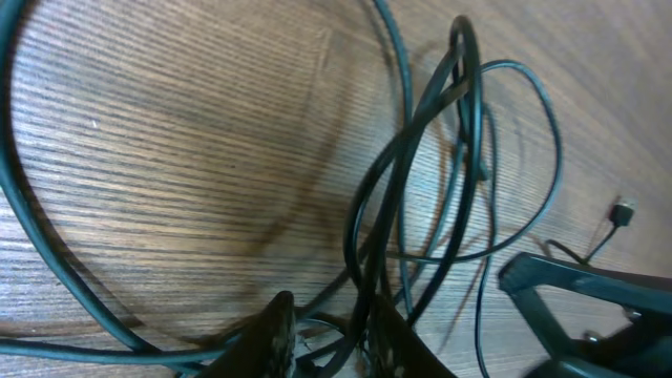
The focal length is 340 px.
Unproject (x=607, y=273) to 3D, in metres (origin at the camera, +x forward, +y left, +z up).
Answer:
(0.127, -0.102, -0.032)

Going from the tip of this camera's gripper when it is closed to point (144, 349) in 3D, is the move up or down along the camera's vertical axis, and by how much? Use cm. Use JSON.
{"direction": "down", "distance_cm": 2.1}

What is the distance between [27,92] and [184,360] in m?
0.097

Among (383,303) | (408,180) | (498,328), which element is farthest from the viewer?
(498,328)

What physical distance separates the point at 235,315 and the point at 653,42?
39.2 cm

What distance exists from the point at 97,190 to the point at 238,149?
0.045 metres

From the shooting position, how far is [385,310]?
0.080 m

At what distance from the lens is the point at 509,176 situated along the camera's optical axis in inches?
8.51

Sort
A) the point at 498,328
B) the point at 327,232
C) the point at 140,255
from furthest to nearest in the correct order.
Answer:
the point at 498,328
the point at 327,232
the point at 140,255

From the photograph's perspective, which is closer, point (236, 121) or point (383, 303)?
point (383, 303)

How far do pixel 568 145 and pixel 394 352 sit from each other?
254mm

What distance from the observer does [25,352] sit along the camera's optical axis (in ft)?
0.326

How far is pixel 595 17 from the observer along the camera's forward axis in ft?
0.771

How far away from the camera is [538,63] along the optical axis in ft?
0.689

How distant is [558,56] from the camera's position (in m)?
0.219

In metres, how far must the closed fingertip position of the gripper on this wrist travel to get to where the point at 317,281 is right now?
0.059

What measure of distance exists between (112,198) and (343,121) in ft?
0.290

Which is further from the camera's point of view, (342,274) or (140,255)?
(342,274)

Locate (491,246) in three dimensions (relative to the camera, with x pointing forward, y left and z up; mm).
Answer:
(221, -101, -37)

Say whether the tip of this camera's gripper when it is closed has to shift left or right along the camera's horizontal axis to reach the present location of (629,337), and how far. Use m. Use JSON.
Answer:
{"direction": "right", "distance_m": 0.117}

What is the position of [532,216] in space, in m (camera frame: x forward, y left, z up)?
(0.241, -0.140, -0.019)

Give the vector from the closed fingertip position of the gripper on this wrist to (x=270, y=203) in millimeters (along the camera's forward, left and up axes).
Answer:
(38, 25, 29)

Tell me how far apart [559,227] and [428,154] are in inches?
6.43

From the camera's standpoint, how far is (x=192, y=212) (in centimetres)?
11.9

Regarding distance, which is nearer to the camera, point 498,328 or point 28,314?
point 28,314

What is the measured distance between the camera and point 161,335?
4.76 inches

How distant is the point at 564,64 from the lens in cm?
22.6
